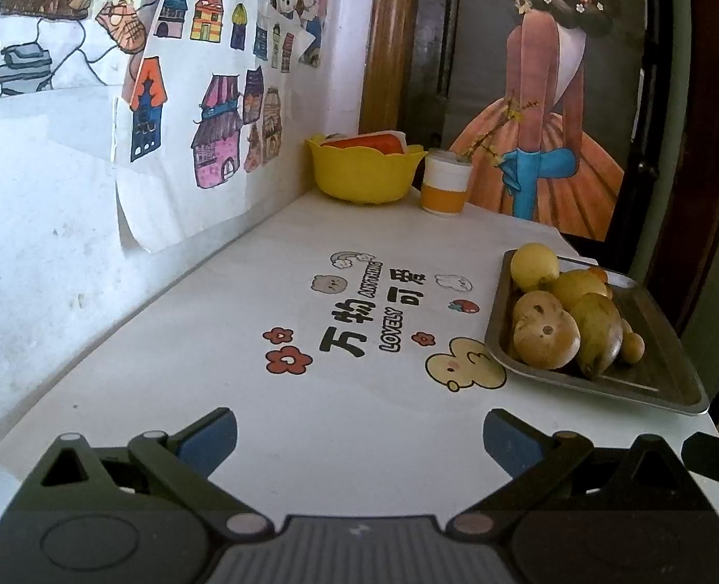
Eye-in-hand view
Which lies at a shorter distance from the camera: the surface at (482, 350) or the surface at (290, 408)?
The surface at (290, 408)
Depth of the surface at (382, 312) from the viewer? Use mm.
About 320 millimeters
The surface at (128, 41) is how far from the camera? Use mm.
About 188 millimeters
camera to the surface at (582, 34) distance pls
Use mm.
About 760 millimeters
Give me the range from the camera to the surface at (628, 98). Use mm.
About 831 millimeters
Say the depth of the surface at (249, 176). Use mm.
About 409 millimeters
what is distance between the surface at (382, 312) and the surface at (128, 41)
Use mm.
About 291 millimeters
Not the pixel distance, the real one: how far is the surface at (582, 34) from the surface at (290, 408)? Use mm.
About 1165 millimeters
